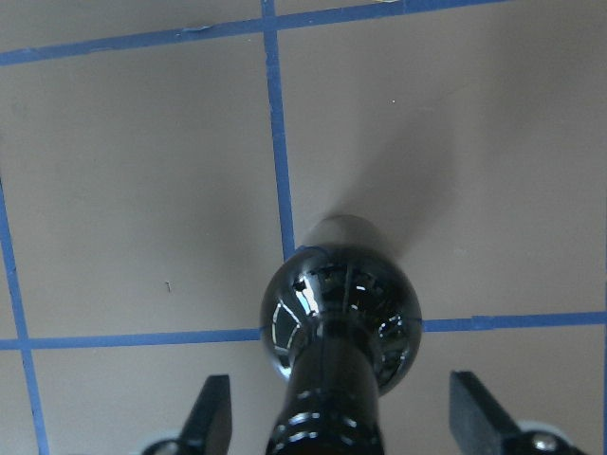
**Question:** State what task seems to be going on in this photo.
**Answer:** The gripper seems to be lined up to grasp the item between its fingers.

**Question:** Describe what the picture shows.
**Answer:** A shiny dark object stands between two dark gripper fingertips on a pale grey surface marked with blue lines.

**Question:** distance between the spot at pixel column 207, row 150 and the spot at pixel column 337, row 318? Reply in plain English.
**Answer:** Looks like 21.7 centimeters.

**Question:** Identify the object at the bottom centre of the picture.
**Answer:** It is a glossy, dark object with a narrow upper part and a wider rounded part, possibly a bottle seen from above.

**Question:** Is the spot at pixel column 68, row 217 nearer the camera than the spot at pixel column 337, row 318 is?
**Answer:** no

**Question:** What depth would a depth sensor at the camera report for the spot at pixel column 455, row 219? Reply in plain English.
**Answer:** About 32.9 centimeters from the camera.

